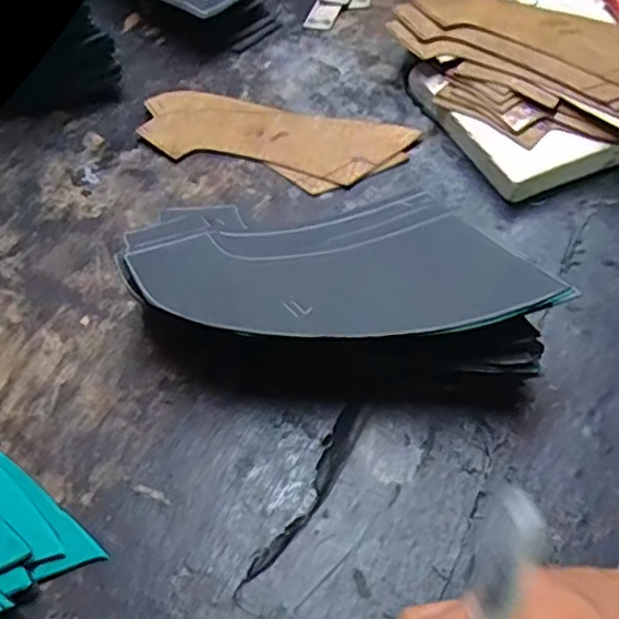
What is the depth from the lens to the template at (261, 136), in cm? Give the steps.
Edges: (143, 123), (397, 164)
Real size parallel to the image plane ≈ 17.6 cm
Apparent size = sqrt((397 - 143)^2 + (164 - 123)^2) = 257 px
Focal length ≈ 650 px
Distance = focal length * real size / apparent size = 650 * 17.6 / 257 = 44.5 cm
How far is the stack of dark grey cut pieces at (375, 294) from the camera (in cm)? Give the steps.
Edges: (119, 268), (576, 288)
Real size parallel to the image plane ≈ 23.2 cm
Apparent size = sqrt((576 - 119)^2 + (288 - 268)^2) = 457 px
Distance = focal length * real size / apparent size = 650 * 23.2 / 457 = 33.0 cm
